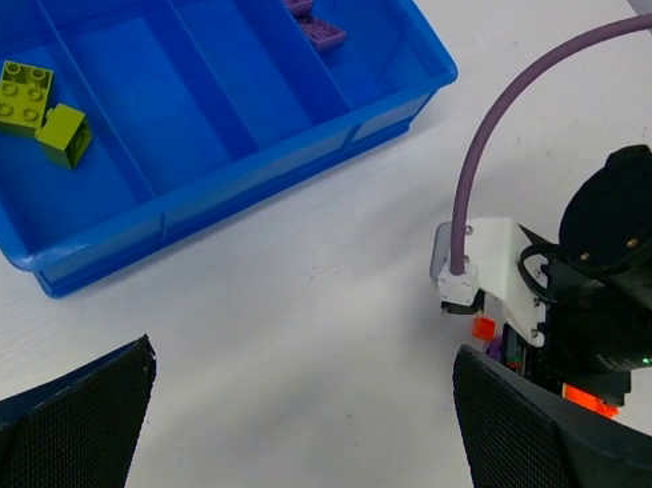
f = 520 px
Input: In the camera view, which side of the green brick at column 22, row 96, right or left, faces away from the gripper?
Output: left
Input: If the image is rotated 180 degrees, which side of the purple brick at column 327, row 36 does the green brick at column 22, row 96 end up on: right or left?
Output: right
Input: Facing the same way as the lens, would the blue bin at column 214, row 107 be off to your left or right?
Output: left
